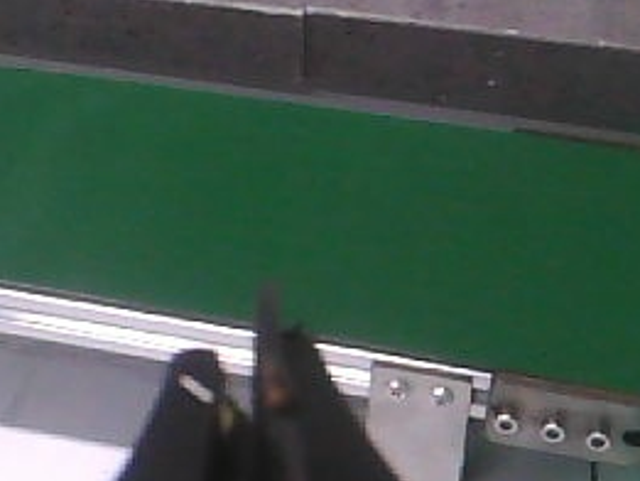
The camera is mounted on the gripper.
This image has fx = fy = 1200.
> I need to know which of pixel (609, 25) and pixel (584, 445) is farther from the camera.
Pixel (609, 25)
> Which one is more in the foreground, pixel (170, 244) or pixel (207, 462)?
Pixel (207, 462)
> Pixel (535, 190) is how far from the camera? Use cm.
Around 49.0 cm
> how far away is pixel (584, 445) from pixel (324, 30)
Use cm.
Around 23.8 cm
> Checking: how far is pixel (324, 30) from my camera right now? Use cm.
Around 56.3 cm
> How much distance separates the camera from pixel (636, 111)? Use cm.
Around 55.7 cm
